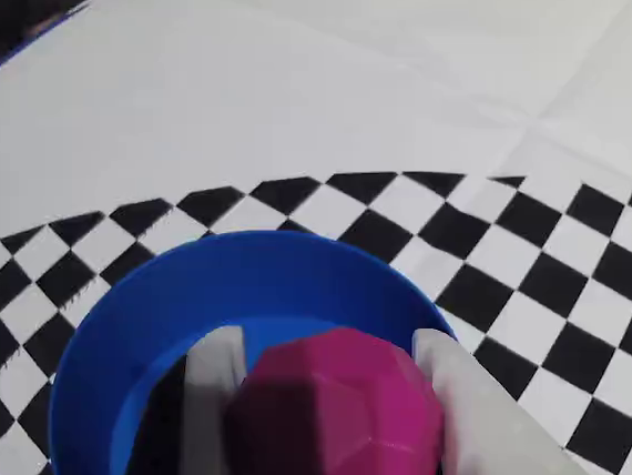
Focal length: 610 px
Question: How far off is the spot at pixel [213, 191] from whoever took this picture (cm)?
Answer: 23.0 centimetres

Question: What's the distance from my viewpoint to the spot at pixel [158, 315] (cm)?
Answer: 17.0 centimetres

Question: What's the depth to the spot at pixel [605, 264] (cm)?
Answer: 19.2 centimetres

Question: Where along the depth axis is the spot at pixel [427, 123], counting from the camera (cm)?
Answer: 24.4 centimetres

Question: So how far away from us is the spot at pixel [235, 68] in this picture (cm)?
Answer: 28.1 centimetres

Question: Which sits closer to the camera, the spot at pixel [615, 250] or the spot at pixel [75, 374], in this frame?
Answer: the spot at pixel [75, 374]

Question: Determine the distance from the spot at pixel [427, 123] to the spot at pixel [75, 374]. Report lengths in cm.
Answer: 17.0 centimetres

